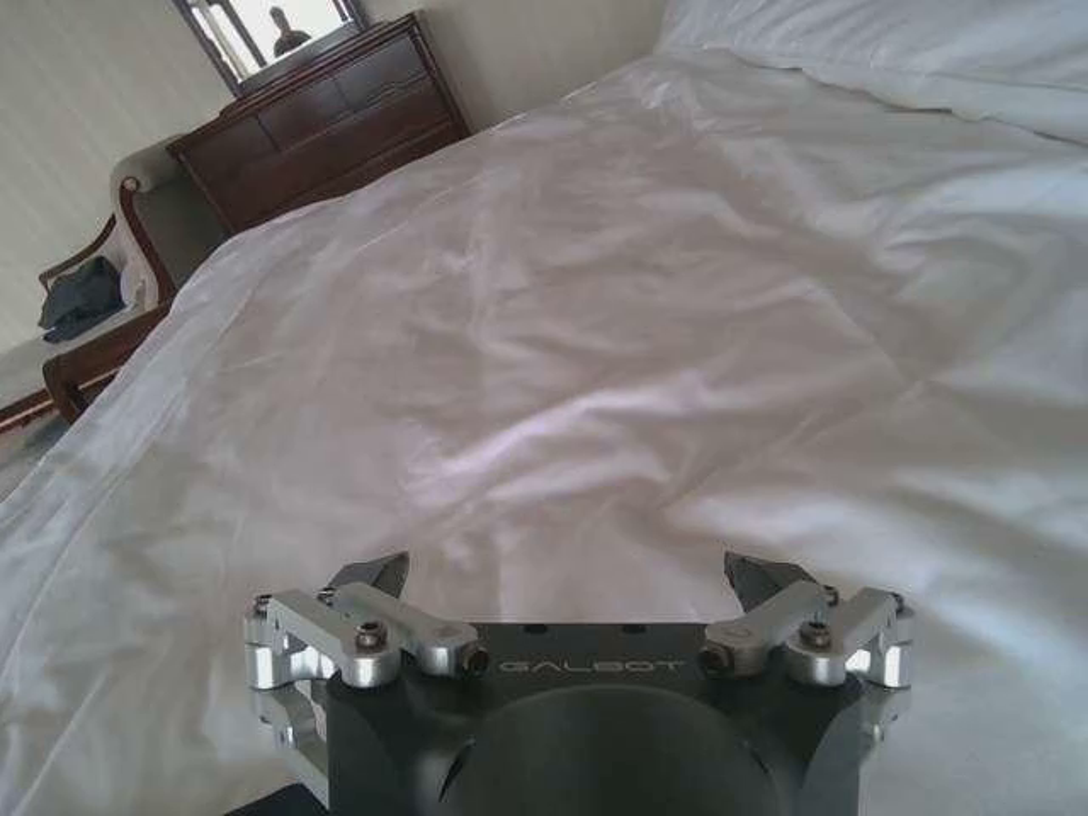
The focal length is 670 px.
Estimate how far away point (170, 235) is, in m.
2.786
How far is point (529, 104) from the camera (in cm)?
316.8
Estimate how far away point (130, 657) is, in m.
0.445
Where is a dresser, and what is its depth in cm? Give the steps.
Location: (364, 109)
Opposite edges: (198, 186), (439, 71)
Apparent span = √((439 − 198)² + (186 − 71)²) = 267 px
Actual span ≈ 112.7 cm
Distance = focal length × actual span / apparent span = 670 × 112.7 / 267 = 282.8 cm
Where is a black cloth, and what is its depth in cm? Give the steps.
Location: (80, 298)
Opposite edges: (40, 325), (119, 275)
Apparent span = √((119 − 40)² + (325 − 275)²) = 93 px
Actual span ≈ 41.3 cm
Distance = focal length × actual span / apparent span = 670 × 41.3 / 93 = 297.5 cm
